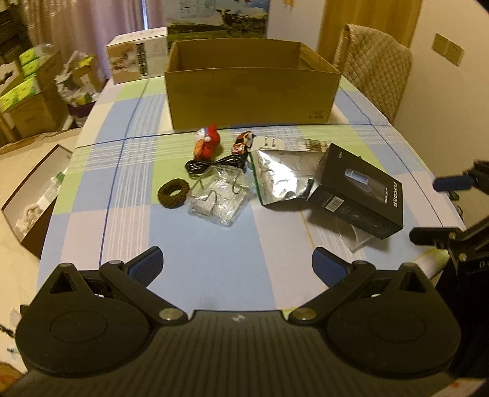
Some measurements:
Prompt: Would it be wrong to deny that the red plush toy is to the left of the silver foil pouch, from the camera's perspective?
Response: yes

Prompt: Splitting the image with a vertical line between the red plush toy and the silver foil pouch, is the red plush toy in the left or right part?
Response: left

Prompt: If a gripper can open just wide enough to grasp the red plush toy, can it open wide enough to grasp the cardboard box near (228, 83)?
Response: no

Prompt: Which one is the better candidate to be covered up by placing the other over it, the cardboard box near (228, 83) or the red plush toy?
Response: the red plush toy

